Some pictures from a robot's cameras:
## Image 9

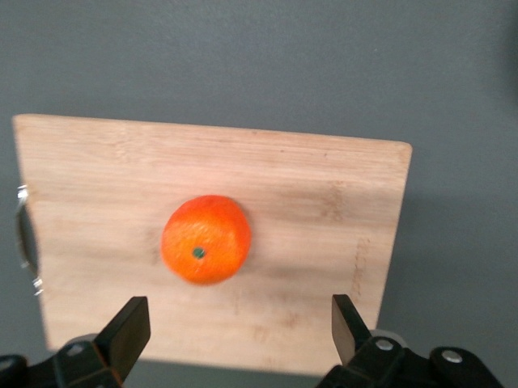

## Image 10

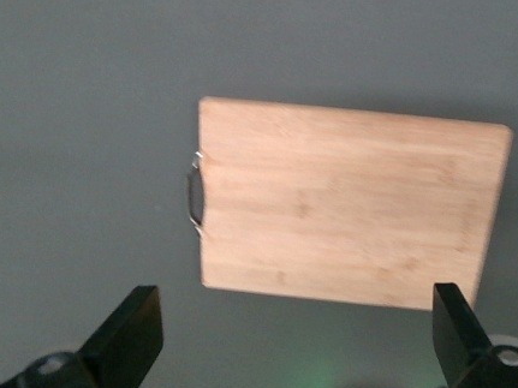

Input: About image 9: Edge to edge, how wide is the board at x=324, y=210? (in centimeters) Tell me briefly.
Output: The board at x=324, y=210: about 32.7 centimeters.
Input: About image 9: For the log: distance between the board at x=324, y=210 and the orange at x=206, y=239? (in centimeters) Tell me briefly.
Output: Looks like 10.5 centimeters.
